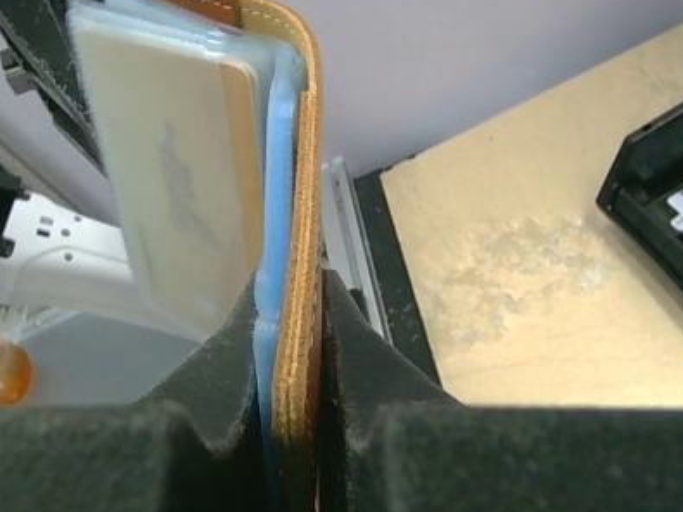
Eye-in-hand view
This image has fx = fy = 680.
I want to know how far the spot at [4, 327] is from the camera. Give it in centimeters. The spot at [4, 327] sits about 94.3 cm away.
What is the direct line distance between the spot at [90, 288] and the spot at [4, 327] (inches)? The distance is about 23.5 in.
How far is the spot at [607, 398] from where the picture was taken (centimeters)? Maybe 51.3 cm.
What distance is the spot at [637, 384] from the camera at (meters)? Its depth is about 0.508 m.
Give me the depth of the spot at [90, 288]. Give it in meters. 0.441 m from the camera.
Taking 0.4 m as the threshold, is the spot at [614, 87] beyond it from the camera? Yes
